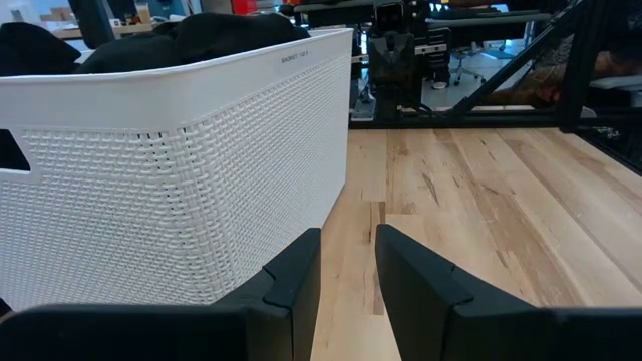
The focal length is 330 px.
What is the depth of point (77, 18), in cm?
169.7
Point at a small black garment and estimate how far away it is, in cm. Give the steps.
Location: (143, 51)
Opposite edges: (88, 58), (174, 48)
Size in pixels = sqrt((174 - 88)^2 + (58 - 48)^2) = 87 px
Real size ≈ 5.6 cm
Distance = focal length * real size / size in pixels = 330 * 5.6 / 87 = 21.2 cm
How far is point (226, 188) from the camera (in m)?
0.186
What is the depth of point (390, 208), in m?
0.452
